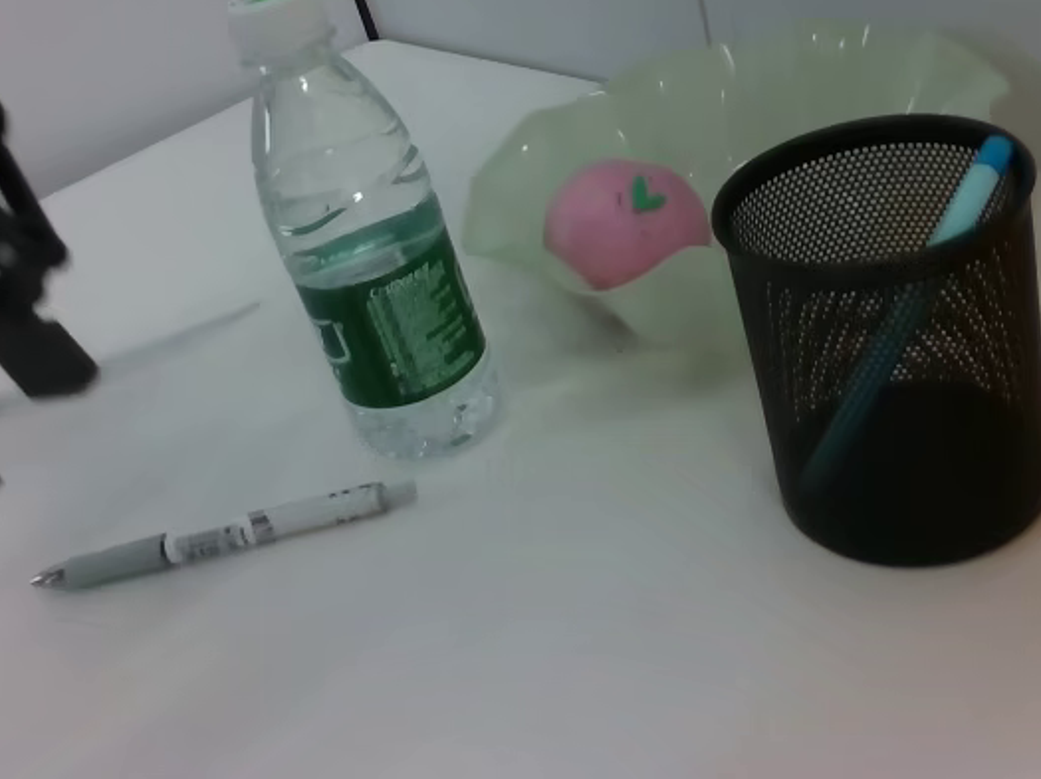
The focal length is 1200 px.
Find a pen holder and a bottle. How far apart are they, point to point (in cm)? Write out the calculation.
Pen holder: at (938, 476), depth ~ 33.2 cm
Bottle: at (351, 213), depth ~ 40.4 cm
Difference across the image ~ 18.7 cm
Depth difference = 40.4 - 33.2 = 7.2 cm
Total distance = sqrt(difference across the image**2 + depth difference**2) = sqrt(18.7**2 + 7.2**2) = 20.0 cm
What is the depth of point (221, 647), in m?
0.403
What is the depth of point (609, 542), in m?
0.392
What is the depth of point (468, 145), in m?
0.725
